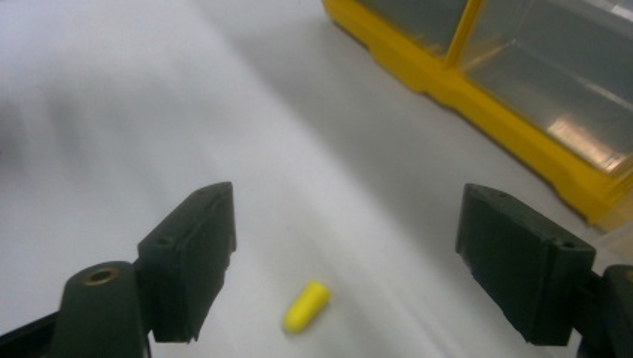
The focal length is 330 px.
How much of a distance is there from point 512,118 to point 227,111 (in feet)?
0.612

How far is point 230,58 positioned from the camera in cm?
26.3

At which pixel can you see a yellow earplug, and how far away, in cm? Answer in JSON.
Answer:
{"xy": [306, 306], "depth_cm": 14.7}

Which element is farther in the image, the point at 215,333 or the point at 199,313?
the point at 215,333

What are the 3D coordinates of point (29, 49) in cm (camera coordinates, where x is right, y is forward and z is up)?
(-23.4, 26.3, 10.5)

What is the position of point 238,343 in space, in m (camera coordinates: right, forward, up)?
(-0.035, 0.147, -0.075)

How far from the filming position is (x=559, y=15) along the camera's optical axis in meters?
0.162

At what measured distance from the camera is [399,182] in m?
0.199

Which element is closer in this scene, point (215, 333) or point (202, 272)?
point (202, 272)

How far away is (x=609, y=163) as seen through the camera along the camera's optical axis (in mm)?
171

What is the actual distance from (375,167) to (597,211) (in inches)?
4.73

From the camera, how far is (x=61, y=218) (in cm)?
18.1

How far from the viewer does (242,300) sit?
0.519 feet

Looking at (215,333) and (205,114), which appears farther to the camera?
(205,114)

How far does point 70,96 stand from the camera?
0.235 meters

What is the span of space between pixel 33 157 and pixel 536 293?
0.265 m

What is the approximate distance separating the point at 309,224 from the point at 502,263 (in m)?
0.114

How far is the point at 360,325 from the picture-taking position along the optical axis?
0.502ft
